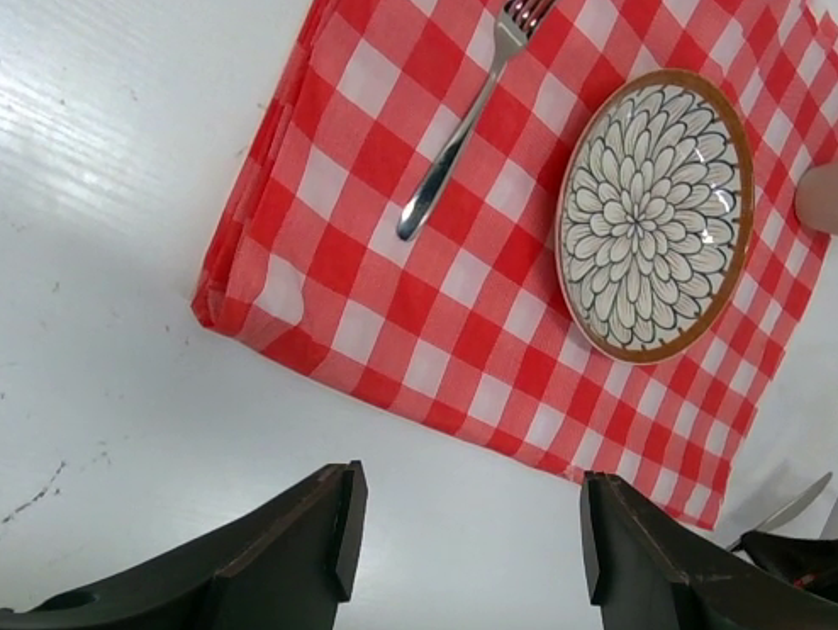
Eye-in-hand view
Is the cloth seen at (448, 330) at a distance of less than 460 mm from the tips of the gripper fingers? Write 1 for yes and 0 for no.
1
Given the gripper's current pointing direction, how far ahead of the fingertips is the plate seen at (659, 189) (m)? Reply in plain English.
Counting only the direction the gripper points, the plate seen at (659, 189) is ahead of the jaw tips by 0.368 m.
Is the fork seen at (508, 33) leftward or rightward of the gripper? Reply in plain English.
The lateral correction needed for the fork seen at (508, 33) is to the right.
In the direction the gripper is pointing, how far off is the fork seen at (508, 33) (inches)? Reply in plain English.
Looking down the gripper's axis, the fingertips are behind the fork seen at (508, 33) by 13.7 in.
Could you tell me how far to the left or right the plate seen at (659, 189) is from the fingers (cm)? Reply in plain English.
In the left-right direction, the plate seen at (659, 189) is displaced from the claw by 12.7 cm to the right.
